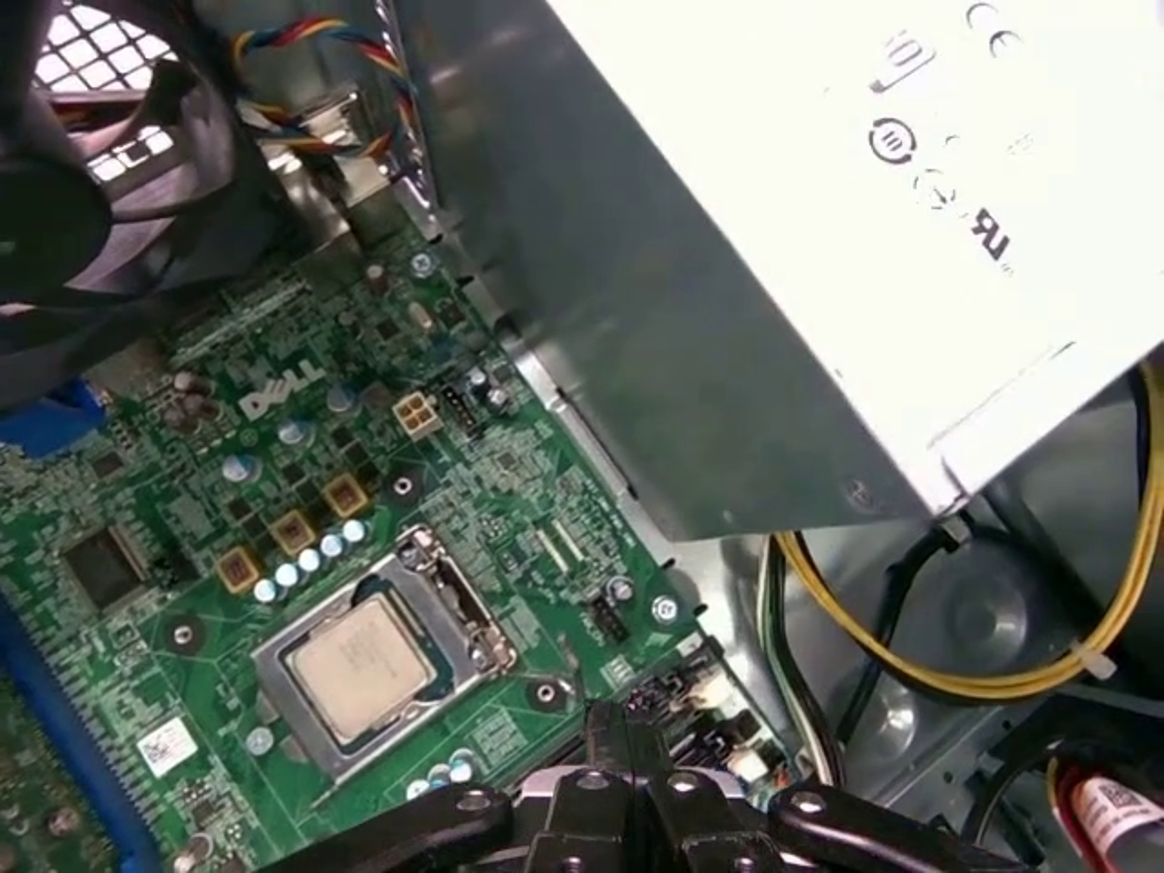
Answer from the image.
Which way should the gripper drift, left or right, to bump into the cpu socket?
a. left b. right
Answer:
a
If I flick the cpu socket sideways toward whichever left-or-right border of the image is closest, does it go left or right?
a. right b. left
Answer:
b
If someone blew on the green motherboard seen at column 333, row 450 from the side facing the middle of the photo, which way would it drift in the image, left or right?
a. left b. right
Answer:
a
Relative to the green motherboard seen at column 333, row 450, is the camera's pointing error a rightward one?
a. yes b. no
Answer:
a
